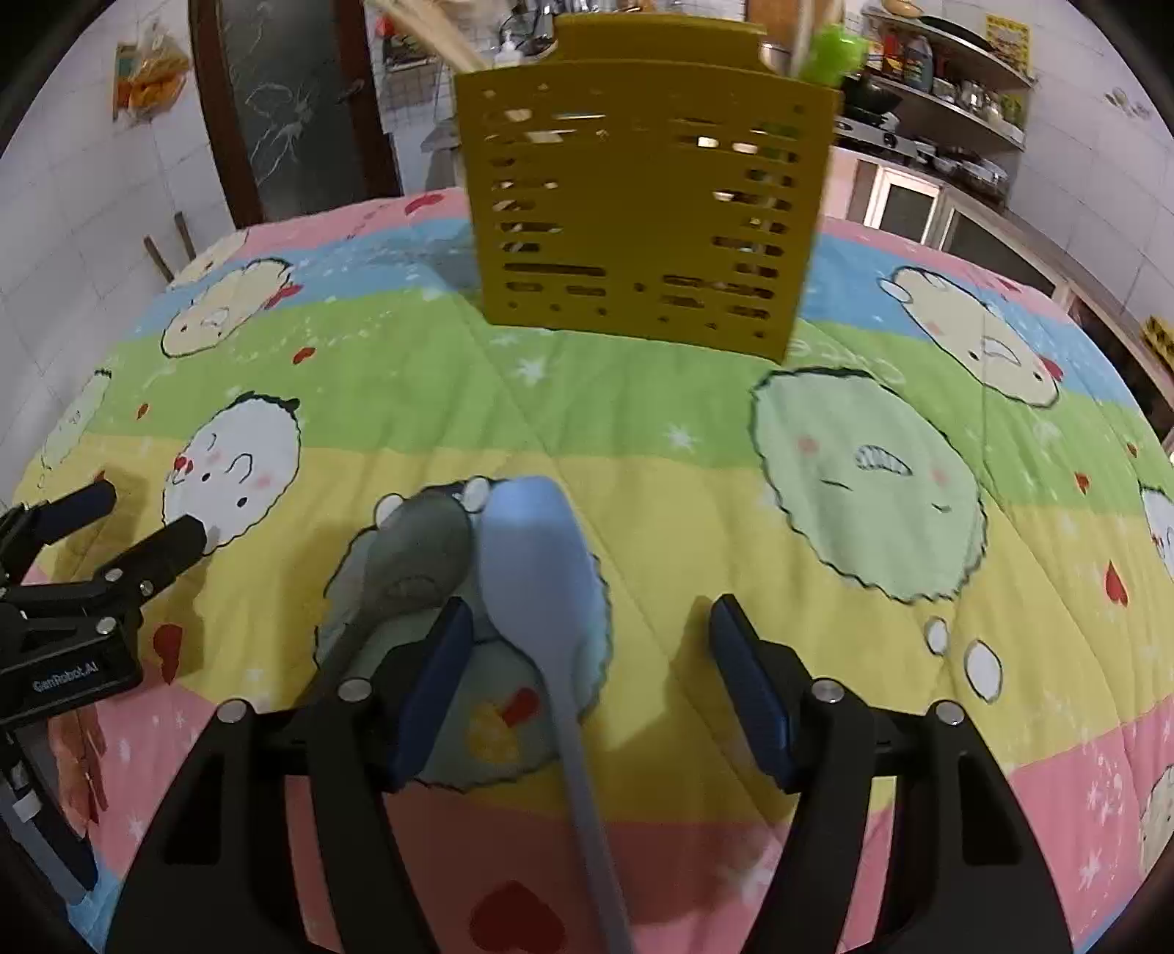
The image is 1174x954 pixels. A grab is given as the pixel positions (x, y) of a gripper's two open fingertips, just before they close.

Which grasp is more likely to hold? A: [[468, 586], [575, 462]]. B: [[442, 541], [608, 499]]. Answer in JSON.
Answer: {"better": "B", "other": "slips"}

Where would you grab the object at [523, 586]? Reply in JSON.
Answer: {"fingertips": [[440, 586], [616, 520]]}

